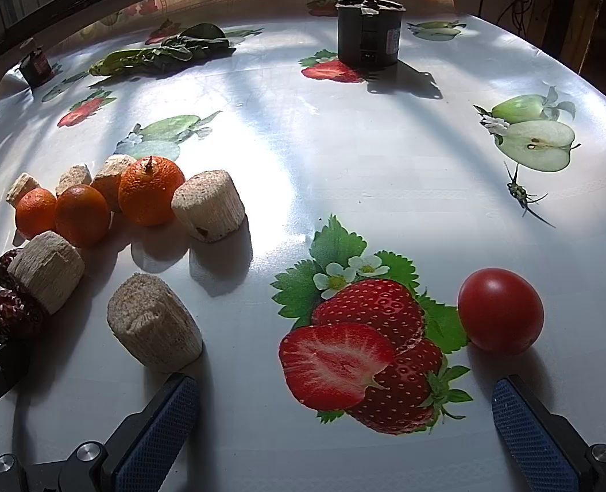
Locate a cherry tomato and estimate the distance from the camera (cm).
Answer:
(501, 310), 9.7 cm

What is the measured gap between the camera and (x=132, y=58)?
0.339 m

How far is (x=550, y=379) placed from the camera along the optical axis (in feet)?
0.322

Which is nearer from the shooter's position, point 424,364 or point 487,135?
point 424,364

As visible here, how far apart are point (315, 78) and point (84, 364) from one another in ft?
0.847

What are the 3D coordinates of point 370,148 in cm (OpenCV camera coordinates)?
(3.8, -5.7, 19.6)

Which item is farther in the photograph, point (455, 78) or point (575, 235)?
point (455, 78)

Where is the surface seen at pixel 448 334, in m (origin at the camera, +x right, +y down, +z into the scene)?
(0.052, 0.032, 0.117)

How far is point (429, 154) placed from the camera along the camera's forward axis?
18.9cm

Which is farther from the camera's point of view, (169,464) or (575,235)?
(575,235)

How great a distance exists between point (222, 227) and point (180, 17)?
537 millimetres

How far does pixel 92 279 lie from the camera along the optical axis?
151 millimetres

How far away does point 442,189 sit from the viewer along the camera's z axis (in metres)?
0.168

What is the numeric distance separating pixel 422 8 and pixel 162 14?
433mm

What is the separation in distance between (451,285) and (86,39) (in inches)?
29.61

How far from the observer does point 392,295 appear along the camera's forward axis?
0.427 ft

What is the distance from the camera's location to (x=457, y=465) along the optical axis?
0.282ft

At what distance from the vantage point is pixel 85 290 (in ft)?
0.483
